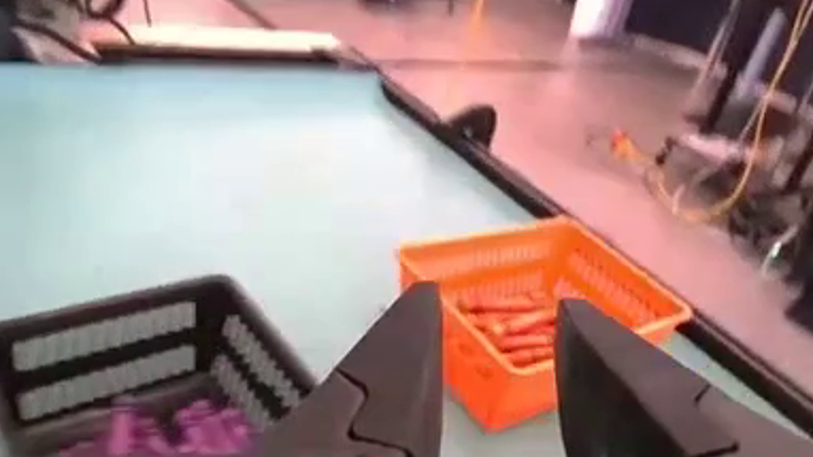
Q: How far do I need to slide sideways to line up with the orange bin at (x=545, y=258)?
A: Lining my fingers up with the orange bin takes a sideways move of 5.9 centimetres to the right.
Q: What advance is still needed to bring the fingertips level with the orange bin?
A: In the gripper's forward direction, the gap from the tips to the orange bin measures 34.3 centimetres.
